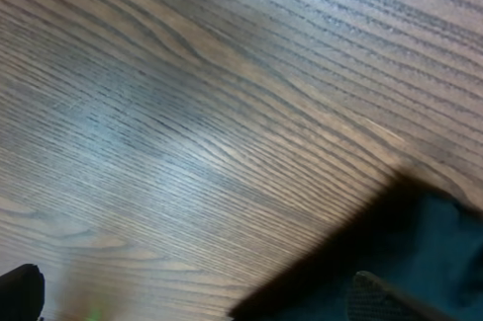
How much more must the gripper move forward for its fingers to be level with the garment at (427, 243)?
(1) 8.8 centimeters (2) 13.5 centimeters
(1)
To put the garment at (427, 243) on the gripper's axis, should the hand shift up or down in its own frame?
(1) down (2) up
(1)
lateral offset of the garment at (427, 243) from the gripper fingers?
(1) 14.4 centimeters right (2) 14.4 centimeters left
(1)
